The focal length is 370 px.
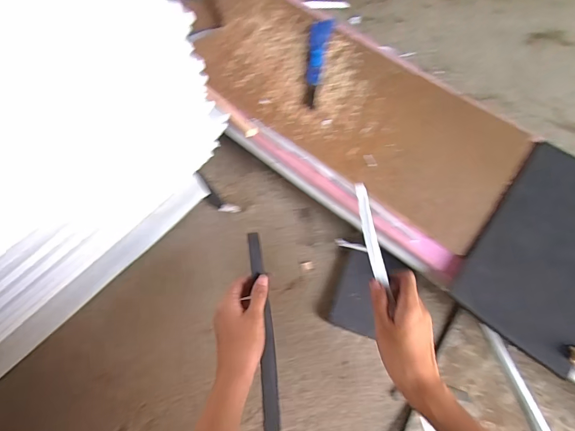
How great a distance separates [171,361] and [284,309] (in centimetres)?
16.3

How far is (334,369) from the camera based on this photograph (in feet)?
1.577

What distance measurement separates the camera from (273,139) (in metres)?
0.535

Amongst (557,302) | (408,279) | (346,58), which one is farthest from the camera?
(346,58)

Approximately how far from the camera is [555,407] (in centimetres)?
47.2

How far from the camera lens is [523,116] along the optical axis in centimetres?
64.3

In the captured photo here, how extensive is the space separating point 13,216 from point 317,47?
1.548ft

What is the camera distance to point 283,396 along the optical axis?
467mm

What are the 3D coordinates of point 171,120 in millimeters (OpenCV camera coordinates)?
(-154, -126, 488)

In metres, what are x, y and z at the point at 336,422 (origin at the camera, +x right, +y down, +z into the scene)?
(0.061, 0.257, 0.456)

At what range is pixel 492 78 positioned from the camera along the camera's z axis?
0.713 m

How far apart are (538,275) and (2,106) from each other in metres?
0.586

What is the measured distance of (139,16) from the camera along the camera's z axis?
14.87 inches

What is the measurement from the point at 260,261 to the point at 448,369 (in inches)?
11.49

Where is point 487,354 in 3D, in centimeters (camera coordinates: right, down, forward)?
(26.8, 18.7, 49.4)

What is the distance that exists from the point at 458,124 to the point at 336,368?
38.5cm

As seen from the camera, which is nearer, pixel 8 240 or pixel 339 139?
pixel 8 240

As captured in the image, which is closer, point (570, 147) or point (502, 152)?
point (502, 152)

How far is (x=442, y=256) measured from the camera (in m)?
0.465

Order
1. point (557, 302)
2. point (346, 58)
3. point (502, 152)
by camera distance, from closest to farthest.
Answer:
point (557, 302), point (502, 152), point (346, 58)

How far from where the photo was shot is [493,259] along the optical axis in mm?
456

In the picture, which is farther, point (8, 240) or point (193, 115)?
point (193, 115)

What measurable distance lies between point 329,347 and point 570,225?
0.341m
